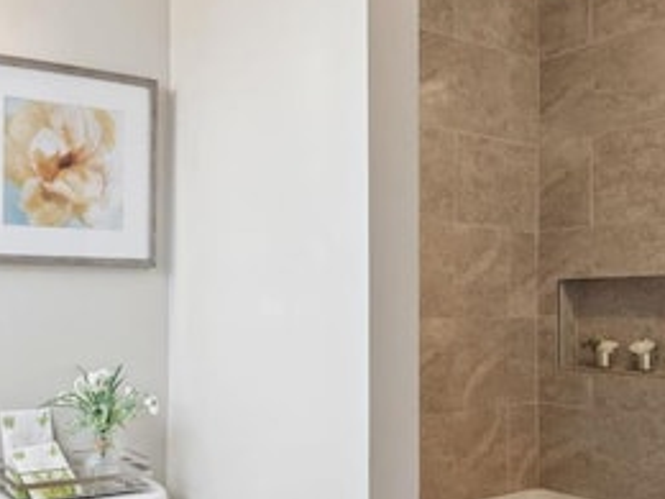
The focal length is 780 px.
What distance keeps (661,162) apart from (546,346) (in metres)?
0.79

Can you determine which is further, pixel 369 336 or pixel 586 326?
pixel 586 326

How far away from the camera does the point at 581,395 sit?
10.00ft

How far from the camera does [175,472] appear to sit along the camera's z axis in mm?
1988

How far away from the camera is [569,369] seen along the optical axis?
10.2 feet

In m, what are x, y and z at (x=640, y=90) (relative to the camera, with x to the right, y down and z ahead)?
(1.04, -0.53, 2.93)

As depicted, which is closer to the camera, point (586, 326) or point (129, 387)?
point (129, 387)

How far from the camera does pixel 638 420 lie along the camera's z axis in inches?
114

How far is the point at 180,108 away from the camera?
81.0 inches

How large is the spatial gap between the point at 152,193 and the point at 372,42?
81cm

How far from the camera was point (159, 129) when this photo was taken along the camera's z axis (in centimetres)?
206

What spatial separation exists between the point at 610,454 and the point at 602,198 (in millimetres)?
926

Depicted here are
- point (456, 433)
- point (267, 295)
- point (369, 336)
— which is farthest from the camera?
point (456, 433)

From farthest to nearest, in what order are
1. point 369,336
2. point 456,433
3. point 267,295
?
point 456,433 → point 267,295 → point 369,336

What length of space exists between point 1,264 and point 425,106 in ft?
5.35

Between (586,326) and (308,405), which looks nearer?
(308,405)

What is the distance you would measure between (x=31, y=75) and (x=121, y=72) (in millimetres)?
245

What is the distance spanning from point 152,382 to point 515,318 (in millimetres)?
1625

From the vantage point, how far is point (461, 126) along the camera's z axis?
9.70 feet

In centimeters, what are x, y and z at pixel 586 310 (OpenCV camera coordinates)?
(95, 25, 315)

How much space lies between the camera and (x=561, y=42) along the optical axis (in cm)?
318

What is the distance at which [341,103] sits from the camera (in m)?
1.50

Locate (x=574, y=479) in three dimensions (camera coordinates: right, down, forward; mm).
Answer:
(890, 877, 3037)
